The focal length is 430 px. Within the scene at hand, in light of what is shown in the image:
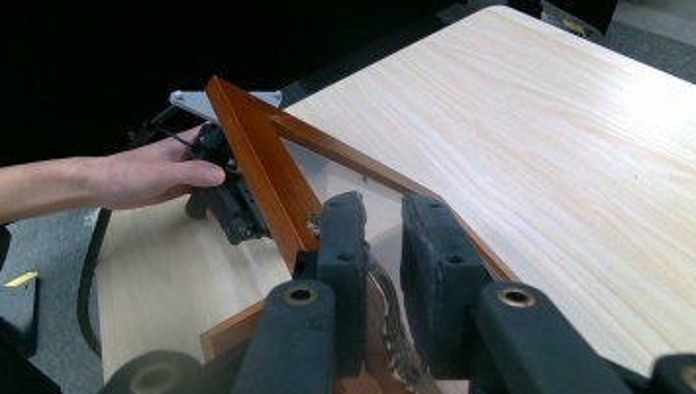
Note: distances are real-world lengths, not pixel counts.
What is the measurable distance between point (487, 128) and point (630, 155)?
130 millimetres

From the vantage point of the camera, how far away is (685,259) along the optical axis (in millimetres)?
308

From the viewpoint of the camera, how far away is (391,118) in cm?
48.9

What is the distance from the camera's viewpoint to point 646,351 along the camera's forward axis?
0.275m

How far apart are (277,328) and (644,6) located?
6.994ft

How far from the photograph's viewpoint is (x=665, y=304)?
29.1 cm

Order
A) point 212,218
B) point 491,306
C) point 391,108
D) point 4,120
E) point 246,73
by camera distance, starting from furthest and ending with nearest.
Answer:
point 246,73
point 4,120
point 391,108
point 212,218
point 491,306

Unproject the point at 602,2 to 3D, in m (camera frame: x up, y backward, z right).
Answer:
(0.488, -1.074, 0.640)

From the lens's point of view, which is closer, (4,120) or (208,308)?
(208,308)

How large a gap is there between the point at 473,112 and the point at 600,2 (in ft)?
2.898

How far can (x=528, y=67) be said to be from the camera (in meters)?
0.493

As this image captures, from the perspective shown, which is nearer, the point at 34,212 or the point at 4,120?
the point at 34,212

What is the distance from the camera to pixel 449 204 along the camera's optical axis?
1.283ft

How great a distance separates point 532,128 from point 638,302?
0.642 ft

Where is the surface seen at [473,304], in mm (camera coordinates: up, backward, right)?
(-20, -78, 23)

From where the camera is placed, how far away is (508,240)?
352 millimetres

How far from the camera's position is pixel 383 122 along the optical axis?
489 mm

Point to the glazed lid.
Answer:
(263, 161)
